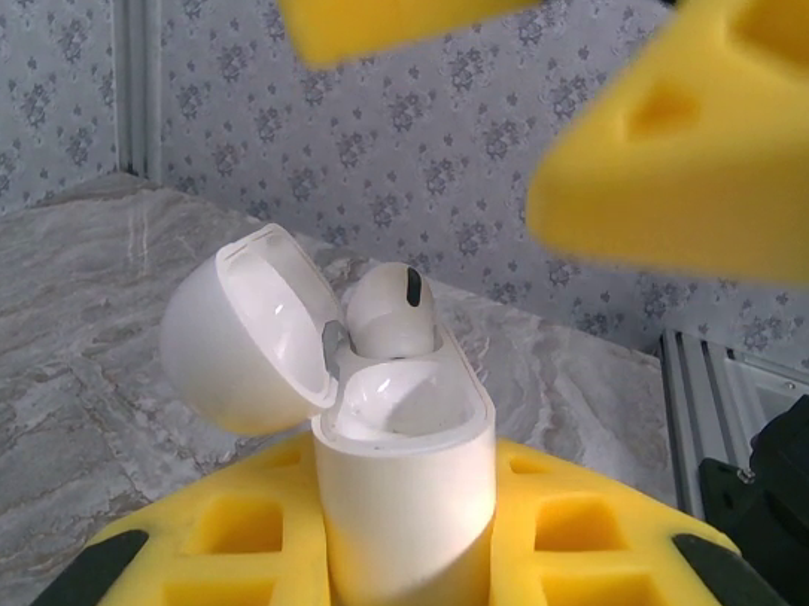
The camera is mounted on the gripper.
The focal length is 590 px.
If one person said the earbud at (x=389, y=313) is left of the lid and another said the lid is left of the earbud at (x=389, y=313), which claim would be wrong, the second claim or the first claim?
the first claim
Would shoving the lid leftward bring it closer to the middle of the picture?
no
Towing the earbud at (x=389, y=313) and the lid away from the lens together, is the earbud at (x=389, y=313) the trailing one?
no
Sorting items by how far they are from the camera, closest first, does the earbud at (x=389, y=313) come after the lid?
yes
